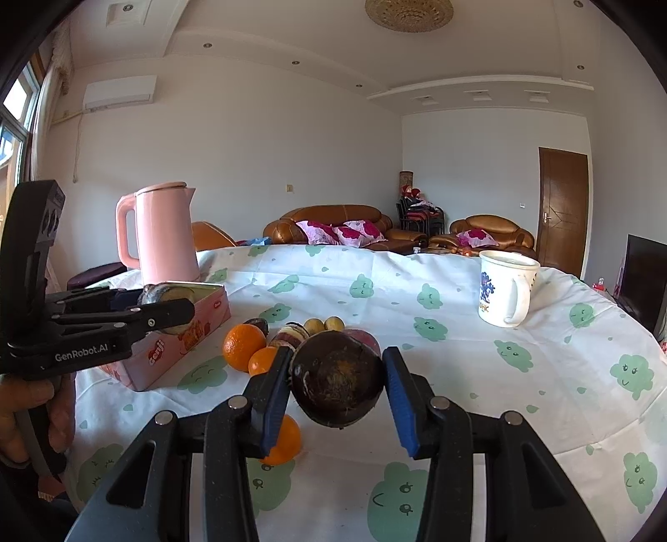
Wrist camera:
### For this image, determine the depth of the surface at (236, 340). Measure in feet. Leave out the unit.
0.7

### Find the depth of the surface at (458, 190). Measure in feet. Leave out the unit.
12.5

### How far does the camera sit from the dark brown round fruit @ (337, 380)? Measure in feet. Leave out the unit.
0.3

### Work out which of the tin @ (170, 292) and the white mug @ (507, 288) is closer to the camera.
tin

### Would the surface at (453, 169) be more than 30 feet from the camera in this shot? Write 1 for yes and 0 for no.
0

